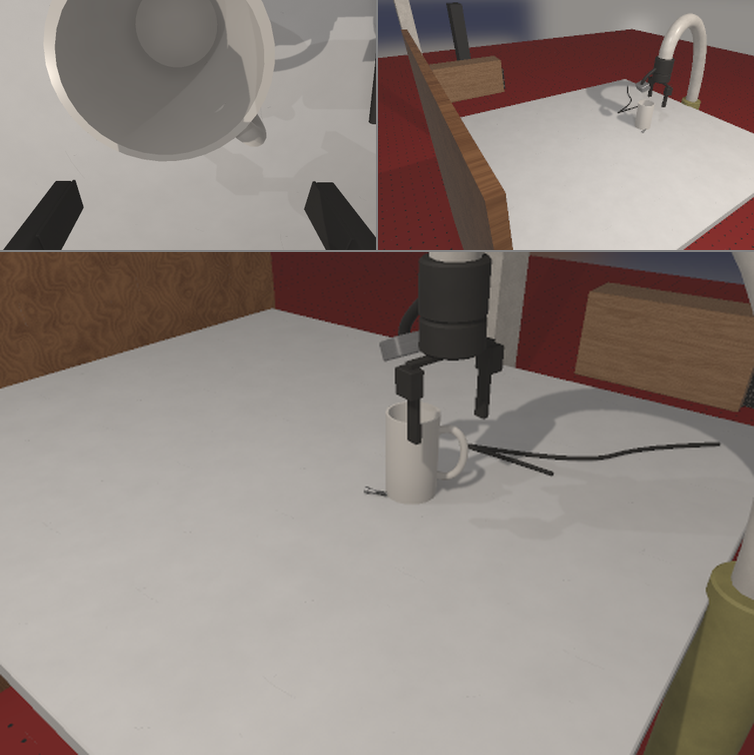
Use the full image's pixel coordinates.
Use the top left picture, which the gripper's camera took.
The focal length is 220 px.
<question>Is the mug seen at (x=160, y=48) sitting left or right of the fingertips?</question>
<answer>Left.</answer>
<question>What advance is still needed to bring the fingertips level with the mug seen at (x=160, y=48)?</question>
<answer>About 103 millimetres.</answer>
